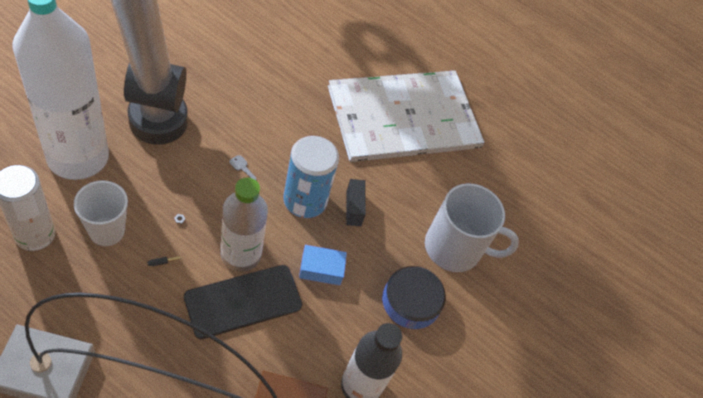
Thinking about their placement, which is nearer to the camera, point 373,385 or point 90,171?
point 373,385

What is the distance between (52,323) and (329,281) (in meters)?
0.368

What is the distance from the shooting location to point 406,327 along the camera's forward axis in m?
1.040

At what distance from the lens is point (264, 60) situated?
126.4 cm

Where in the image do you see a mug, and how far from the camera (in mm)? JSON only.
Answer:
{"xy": [472, 219], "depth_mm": 1130}

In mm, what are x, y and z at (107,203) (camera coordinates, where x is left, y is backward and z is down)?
(335, -1032, 6)

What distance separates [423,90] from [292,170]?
1.122 feet

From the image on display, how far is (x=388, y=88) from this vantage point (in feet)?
4.131

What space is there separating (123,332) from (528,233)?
614 millimetres

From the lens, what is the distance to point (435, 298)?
1.040 meters

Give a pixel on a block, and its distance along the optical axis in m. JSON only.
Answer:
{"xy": [356, 202], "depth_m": 1.100}

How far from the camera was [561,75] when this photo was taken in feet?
4.477

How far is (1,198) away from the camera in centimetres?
90.3

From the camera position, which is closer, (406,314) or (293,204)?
(406,314)

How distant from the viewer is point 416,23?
1372mm

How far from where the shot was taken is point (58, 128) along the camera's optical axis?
98.0 centimetres

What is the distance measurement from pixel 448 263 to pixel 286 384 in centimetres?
31.2

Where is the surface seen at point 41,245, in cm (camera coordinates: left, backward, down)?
(41.6, -100.6, 6.3)

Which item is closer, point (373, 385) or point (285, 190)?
point (373, 385)
